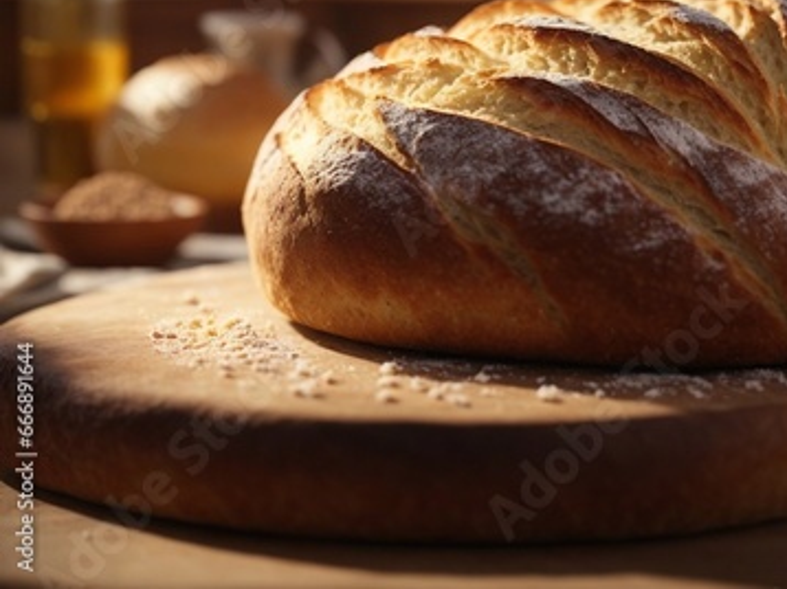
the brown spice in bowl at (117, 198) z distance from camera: 156 cm
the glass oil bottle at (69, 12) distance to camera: 167 cm
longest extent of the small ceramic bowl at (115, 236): 10 cm
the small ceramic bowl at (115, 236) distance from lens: 154 cm
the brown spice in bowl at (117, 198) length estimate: 7 cm
